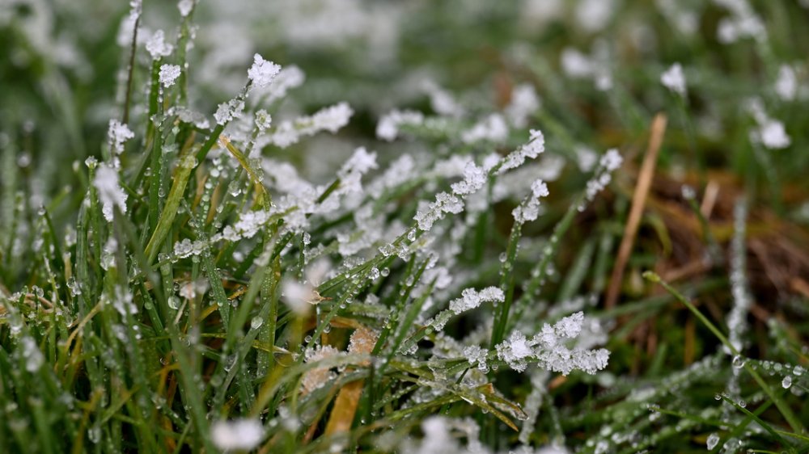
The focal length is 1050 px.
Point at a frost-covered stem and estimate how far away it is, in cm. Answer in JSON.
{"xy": [737, 293], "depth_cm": 23.6}
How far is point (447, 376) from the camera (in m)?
0.20
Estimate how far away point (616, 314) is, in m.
0.24
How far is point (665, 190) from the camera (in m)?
0.28
